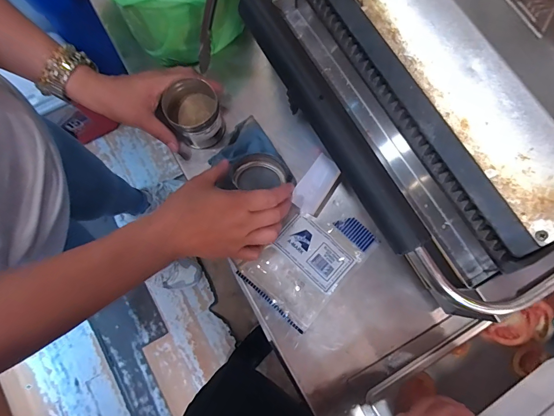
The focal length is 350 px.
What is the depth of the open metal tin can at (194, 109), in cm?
45.3
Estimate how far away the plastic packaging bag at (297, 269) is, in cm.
43.9
